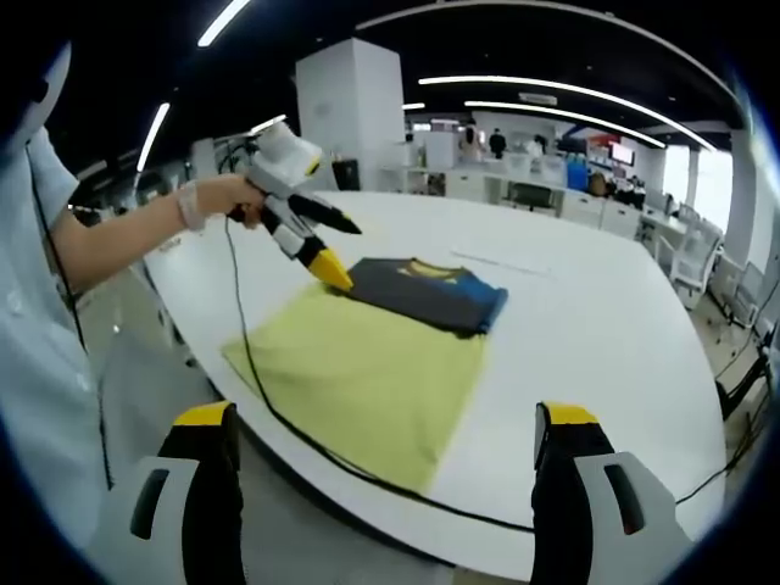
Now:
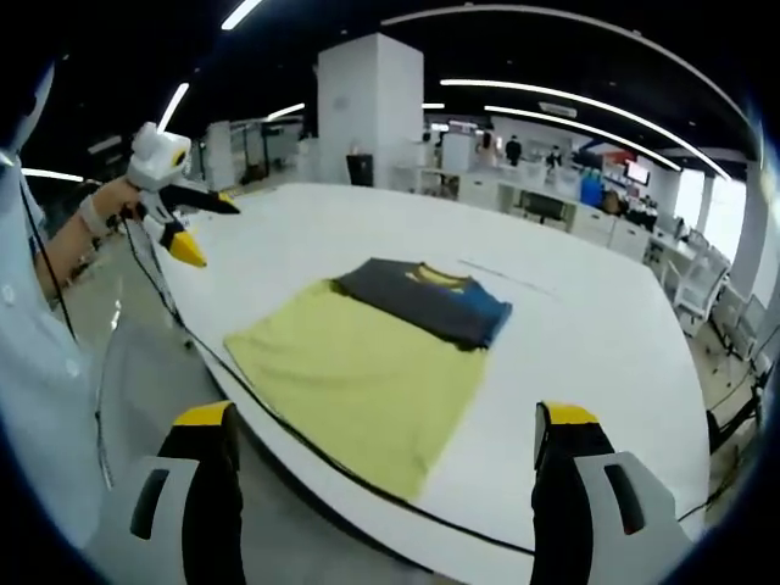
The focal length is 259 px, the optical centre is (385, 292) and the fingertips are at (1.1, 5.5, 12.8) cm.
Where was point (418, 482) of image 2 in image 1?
[428, 472]
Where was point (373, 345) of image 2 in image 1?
[370, 341]
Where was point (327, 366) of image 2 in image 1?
[325, 365]
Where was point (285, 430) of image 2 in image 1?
[289, 432]
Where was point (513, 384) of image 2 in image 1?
[515, 367]
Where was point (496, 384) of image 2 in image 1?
[498, 369]
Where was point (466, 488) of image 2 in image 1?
[477, 474]
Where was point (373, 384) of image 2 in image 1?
[373, 379]
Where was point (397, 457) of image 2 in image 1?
[404, 449]
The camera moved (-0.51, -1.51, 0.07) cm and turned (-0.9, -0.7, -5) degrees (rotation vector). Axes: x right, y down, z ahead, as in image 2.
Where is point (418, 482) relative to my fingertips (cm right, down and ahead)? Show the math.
Match in image 1: (428, 472)
Lens distortion: too large to triangulate
Depth by eye: about 21.2 cm
Right of the camera: about 3.3 cm
Down from the camera: about 19.5 cm
Offset = (right, down, depth) - fingertips = (3.3, 19.5, 21.2) - (1.1, 5.5, 12.8) = (2.2, 14.0, 8.4) cm
Between the fingers? no
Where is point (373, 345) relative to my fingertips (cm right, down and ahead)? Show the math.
Match in image 1: (370, 341)
Lens distortion: small
Without the rotation = (370, 341) rotated by (0.9, 0.7, 5) degrees = (369, 335)
Parallax in y = 335 - 345 = -10 px
Pixels from centre = 335 - 292 = 43 px
Depth = (focal length * move down - pixels from centre * move ahead) / parallax = (259 * (-1.51) - 43 * 0.07) / (-10) = (-391.09 - 3.01) / (-10) = -394.1 / (-10) = 39.4 cm
Right of the camera: about -1.9 cm
Down from the camera: about 8.2 cm
Offset = (right, down, depth) - fingertips = (-1.9, 8.2, 39.4) - (1.1, 5.5, 12.8) = (-3.0, 2.7, 26.6) cm
Between the fingers? no
